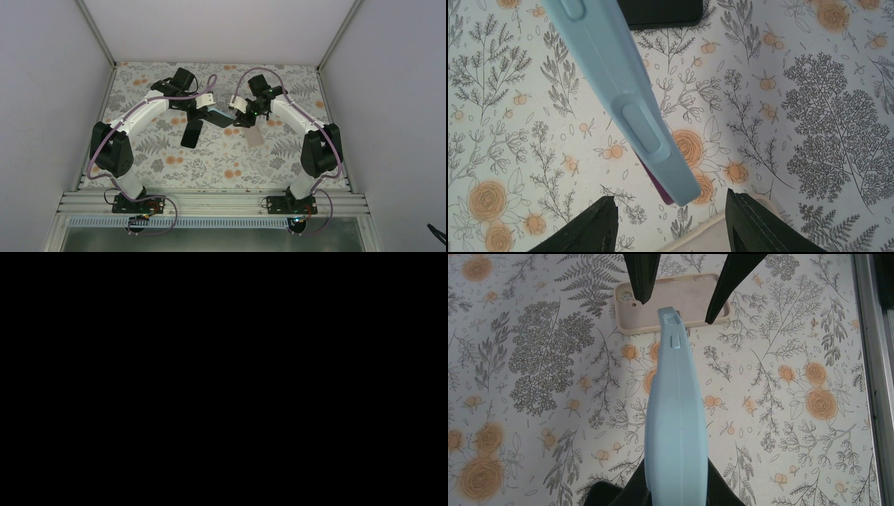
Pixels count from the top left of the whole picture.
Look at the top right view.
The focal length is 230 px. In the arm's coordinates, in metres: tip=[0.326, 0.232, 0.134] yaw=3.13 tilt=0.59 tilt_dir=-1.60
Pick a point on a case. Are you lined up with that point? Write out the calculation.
Case: pixel (621, 99)
Spot straight below the gripper: (676, 208)
Gap right in the image ≈ -0.013 m
Gap up in the image ≈ 0.035 m
Image right, in the arm's axes = (cos(yaw), sin(yaw)) = (cos(3.13), sin(3.13)) = (-1.000, 0.012)
Image up, in the arm's axes = (-sin(yaw), cos(yaw)) = (-0.012, -1.000)
Move = gap right × image right + gap up × image up = -0.013 × (-1.000, 0.012) + 0.035 × (-0.012, -1.000) = (0.013, -0.035) m
Goal = tip + move = (0.326, 0.232) + (0.013, -0.035) = (0.339, 0.197) m
Length of the move = √(0.013² + (-0.035)²) = 0.037 m
Lined up (within 0.02 m)? 0.037 ≥ 0.02, so no
